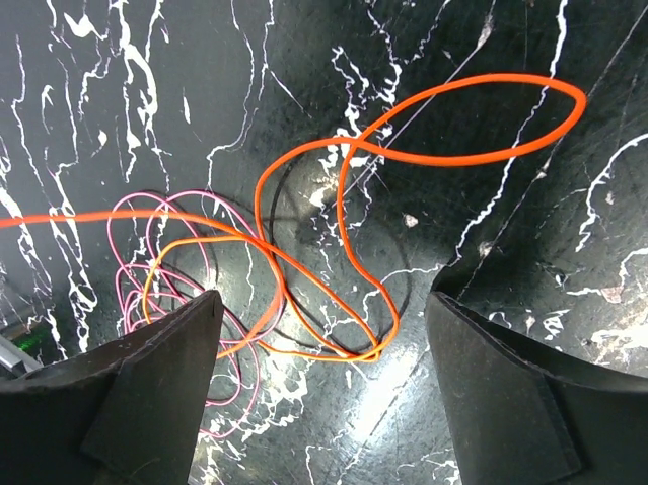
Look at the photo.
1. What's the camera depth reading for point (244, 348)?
21.4 centimetres.
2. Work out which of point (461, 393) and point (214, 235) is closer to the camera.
Point (461, 393).
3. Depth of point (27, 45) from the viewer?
19.0 centimetres.
